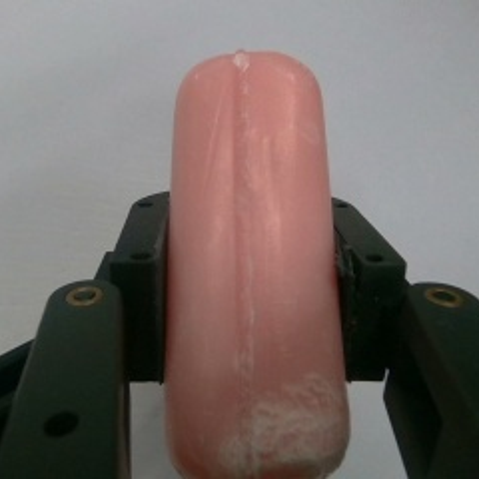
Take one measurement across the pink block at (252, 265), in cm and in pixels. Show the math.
Physical span ~ 3.2 cm
Endpoints: (168, 265), (332, 265)
Apparent span = 332 - 168 = 164 px
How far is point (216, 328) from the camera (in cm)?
7.5
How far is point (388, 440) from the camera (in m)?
0.146
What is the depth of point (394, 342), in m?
0.080
